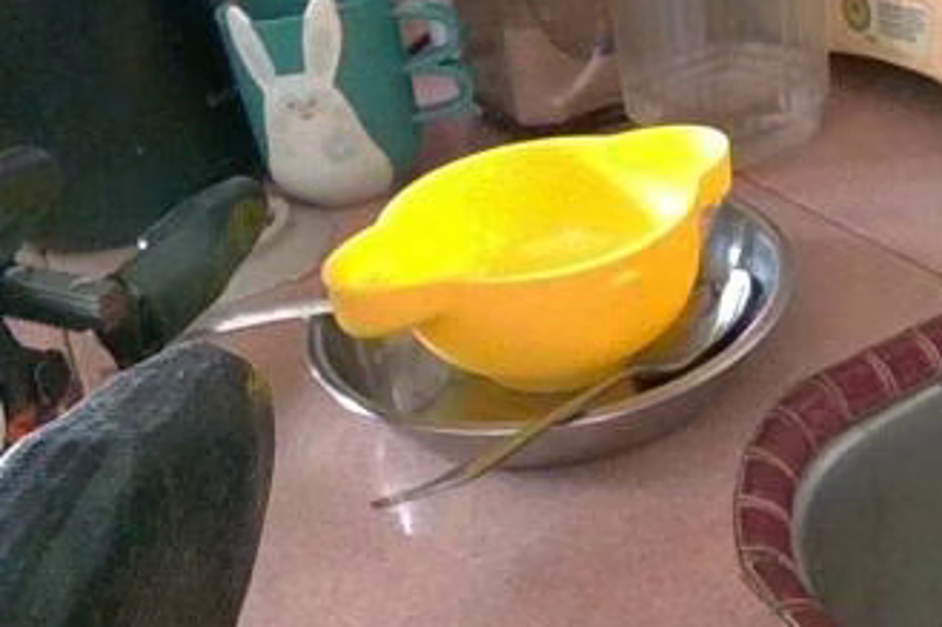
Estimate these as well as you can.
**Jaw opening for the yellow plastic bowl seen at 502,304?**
approx. 11.4 centimetres

